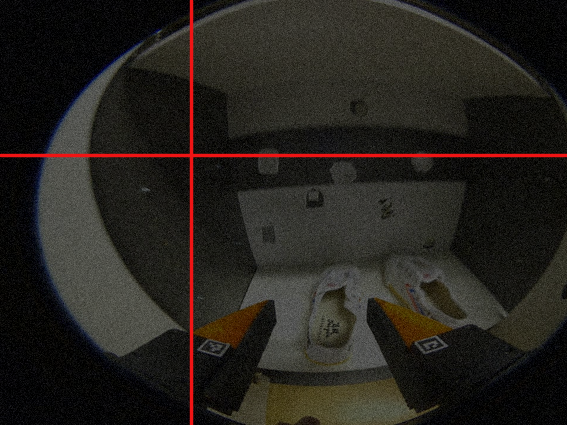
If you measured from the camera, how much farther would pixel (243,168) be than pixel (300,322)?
6.2 centimetres
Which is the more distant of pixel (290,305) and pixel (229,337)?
Pixel (290,305)
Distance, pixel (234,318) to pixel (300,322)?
26.0 centimetres
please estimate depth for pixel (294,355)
23.5 centimetres
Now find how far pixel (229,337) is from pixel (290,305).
29.9 centimetres
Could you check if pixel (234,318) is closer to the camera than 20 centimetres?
Yep
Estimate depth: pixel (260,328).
11.2 centimetres
